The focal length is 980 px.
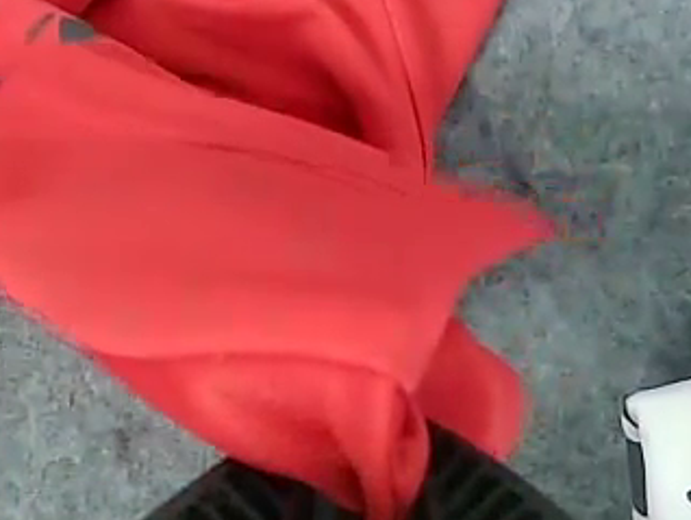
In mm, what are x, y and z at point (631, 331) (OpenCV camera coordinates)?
(87, 22, 292)

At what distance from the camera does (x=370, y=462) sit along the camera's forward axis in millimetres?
124

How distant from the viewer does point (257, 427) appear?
5.01 inches

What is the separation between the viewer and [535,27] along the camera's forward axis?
11.47 inches

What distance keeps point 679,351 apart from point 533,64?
98 mm

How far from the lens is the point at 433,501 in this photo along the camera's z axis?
0.118m

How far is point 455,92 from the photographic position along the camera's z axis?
28.6cm

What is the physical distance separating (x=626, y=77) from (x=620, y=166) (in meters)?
0.027

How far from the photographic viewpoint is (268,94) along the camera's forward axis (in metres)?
0.262

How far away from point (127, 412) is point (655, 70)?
0.186 m

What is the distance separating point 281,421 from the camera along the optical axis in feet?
0.418

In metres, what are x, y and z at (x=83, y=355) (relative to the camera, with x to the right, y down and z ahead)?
(-0.074, 0.027, 0.287)

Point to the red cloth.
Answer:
(122, 166)

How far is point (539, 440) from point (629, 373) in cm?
3.4

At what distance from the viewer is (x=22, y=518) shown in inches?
11.27
